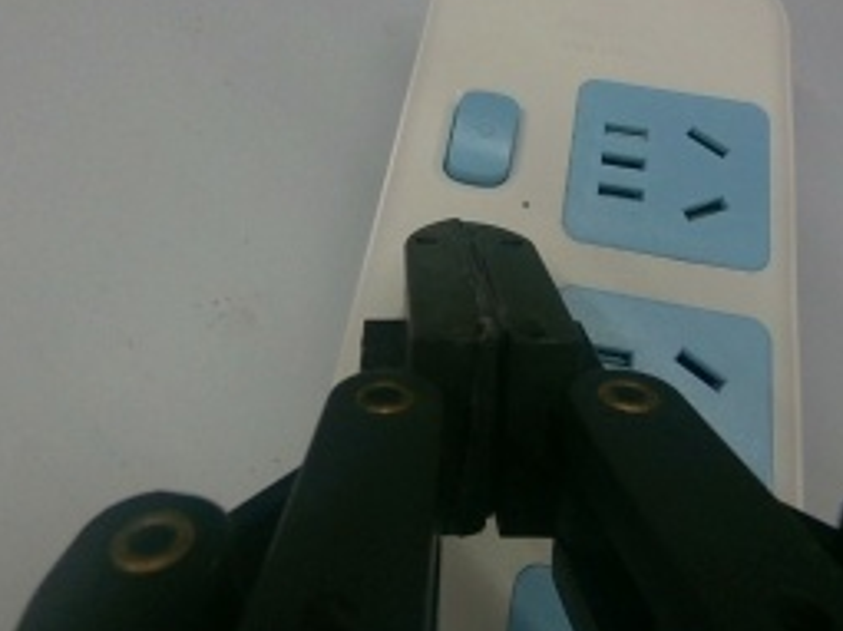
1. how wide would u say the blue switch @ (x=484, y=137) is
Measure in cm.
That'd be about 1.1 cm.
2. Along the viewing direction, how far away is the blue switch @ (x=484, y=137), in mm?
126 mm from the camera.
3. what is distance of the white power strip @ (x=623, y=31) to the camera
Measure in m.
I'd estimate 0.138 m.
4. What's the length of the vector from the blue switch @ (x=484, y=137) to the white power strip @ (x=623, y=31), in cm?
The distance is about 3.7 cm.
